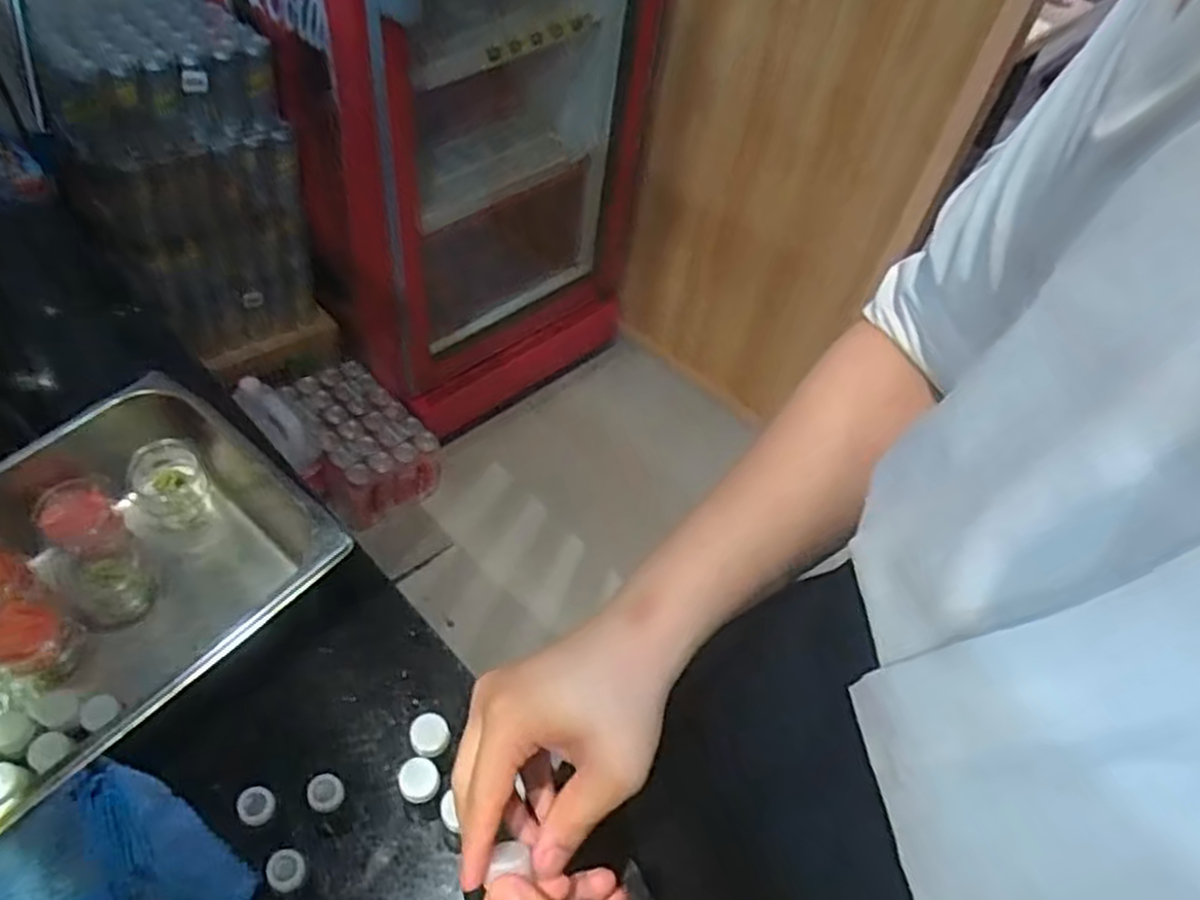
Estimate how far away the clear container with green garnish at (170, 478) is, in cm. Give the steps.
Edge pixels: (170, 437), (170, 529)
Actual size ≈ 8.0 cm
Size in the image = 529 - 437 = 92 px
Focal length ≈ 780 px
Depth = focal length * actual size / size in the image = 780 * 8.0 / 92 = 67.8 cm
